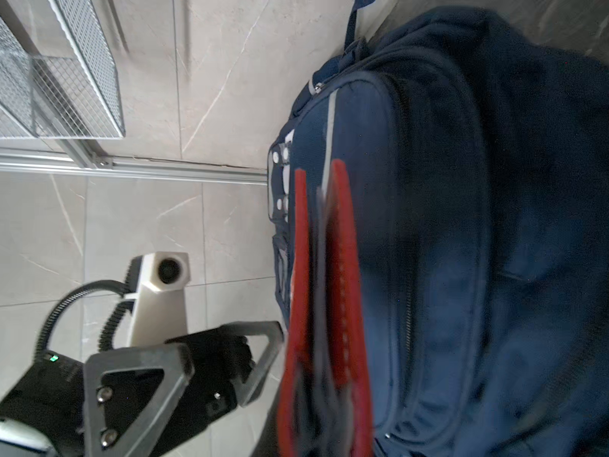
Q: what's the gap in depth from the point at (579, 144) to the point at (191, 234)
A: 0.586 m
Q: what's the gap in depth from the point at (485, 185) to the point at (204, 258)
A: 0.572 m
Q: what's the gap in depth from the point at (520, 103) to the point at (225, 246)
A: 0.596 m
Q: For this image, determine the depth of the point at (388, 187).
A: 0.152 m
Q: Estimate how far the point at (579, 144) lies from the point at (225, 246) in the physical scene.
A: 0.699 m
